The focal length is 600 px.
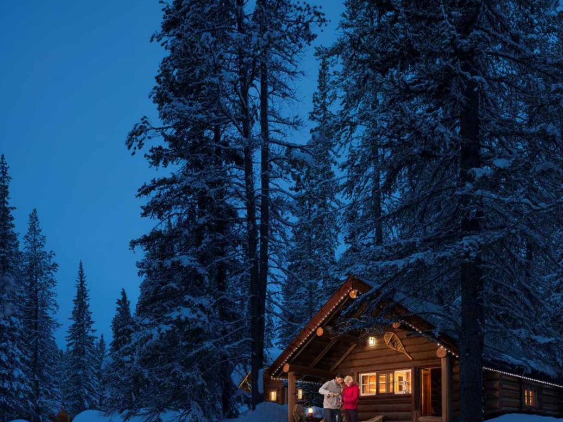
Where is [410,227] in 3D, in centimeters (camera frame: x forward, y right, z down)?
(1484, 323, 41)

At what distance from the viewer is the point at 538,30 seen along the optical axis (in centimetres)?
1462

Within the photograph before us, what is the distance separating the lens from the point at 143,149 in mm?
22606

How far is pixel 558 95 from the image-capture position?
10.2 meters

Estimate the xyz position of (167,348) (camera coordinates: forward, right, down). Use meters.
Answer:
(20.99, -3.82, 4.67)

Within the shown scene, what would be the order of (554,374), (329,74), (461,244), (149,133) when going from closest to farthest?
(461,244)
(554,374)
(149,133)
(329,74)

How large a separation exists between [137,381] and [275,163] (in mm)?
8673

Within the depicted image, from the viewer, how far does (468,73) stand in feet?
41.5

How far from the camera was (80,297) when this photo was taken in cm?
5623

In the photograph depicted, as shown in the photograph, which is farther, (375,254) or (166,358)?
(166,358)

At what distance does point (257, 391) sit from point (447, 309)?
8375mm

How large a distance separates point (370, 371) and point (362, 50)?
413 inches

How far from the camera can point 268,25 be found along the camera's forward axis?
21791 mm

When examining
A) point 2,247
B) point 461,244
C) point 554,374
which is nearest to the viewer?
point 461,244

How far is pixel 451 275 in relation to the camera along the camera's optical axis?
46.4ft

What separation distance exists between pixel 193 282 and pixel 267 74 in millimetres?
7991

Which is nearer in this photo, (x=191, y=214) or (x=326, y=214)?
(x=326, y=214)

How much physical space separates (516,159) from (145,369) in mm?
13793

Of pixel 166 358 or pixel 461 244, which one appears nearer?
pixel 461 244

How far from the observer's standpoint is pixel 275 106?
22.5 meters

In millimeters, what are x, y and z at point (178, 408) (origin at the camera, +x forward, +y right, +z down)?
(20857, -3411, 6655)

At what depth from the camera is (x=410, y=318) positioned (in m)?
15.7

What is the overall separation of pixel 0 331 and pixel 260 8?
94.8ft
